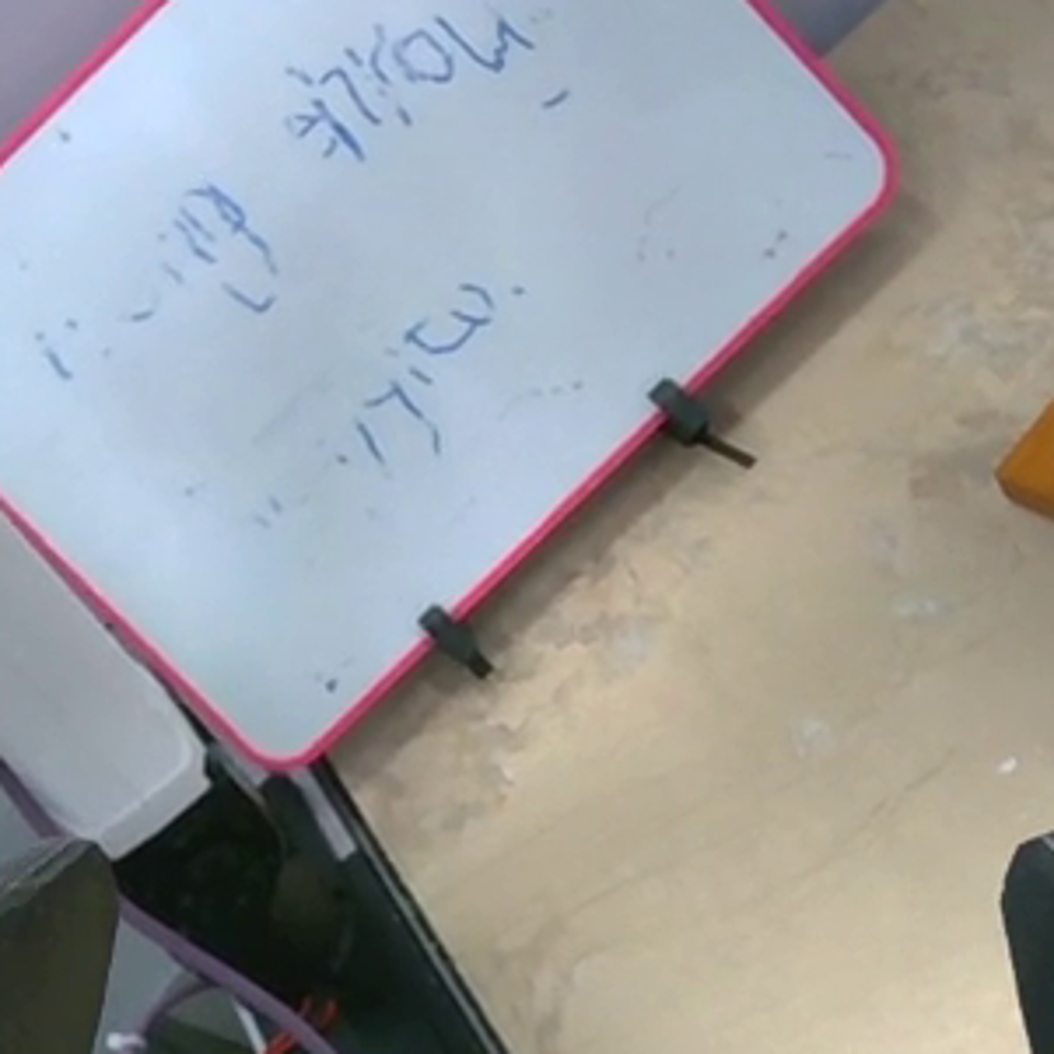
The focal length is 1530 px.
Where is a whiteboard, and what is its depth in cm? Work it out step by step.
Position in the image: (435, 187)
Endpoints: (150, 12), (602, 476)
Size in the image = sqrt((602 - 150)^2 + (476 - 12)^2) = 648 px
True size: about 29.2 cm
Distance = focal length * true size / size in the image = 1530 * 29.2 / 648 = 68.9 cm
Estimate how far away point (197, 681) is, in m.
0.716
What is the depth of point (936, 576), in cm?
63.9
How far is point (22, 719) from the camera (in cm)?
51.6
